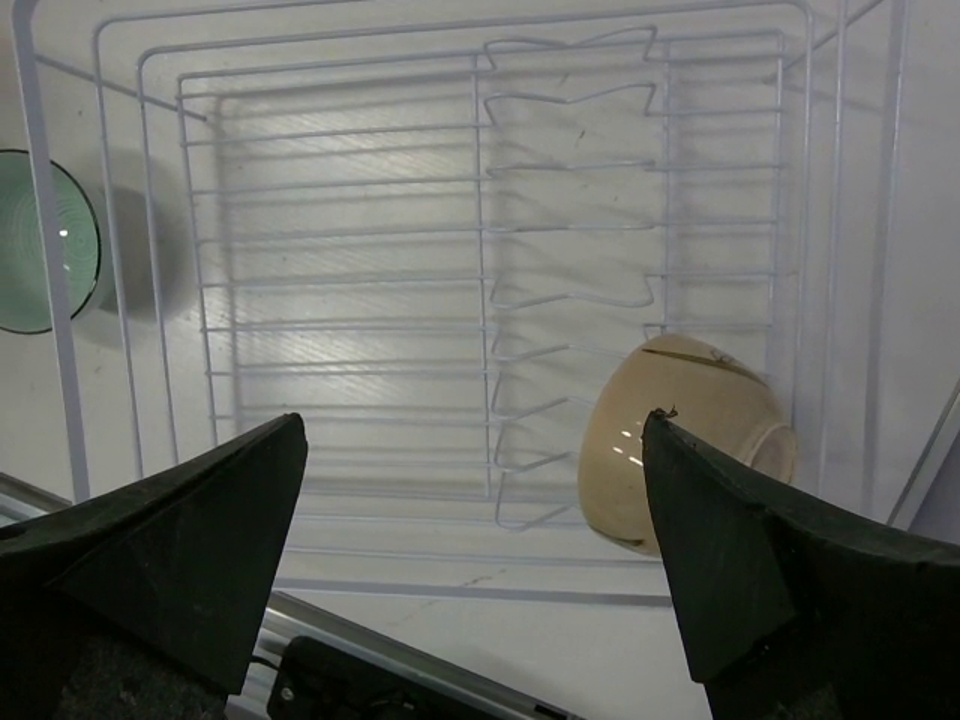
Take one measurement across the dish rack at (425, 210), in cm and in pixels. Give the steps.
Physical span: about 46.3 cm
Edge pixels: (51, 302), (881, 302)
Apparent span = 881 - 51 = 830 px
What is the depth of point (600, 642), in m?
0.405
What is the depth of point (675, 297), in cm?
36.6
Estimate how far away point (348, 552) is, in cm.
42.0
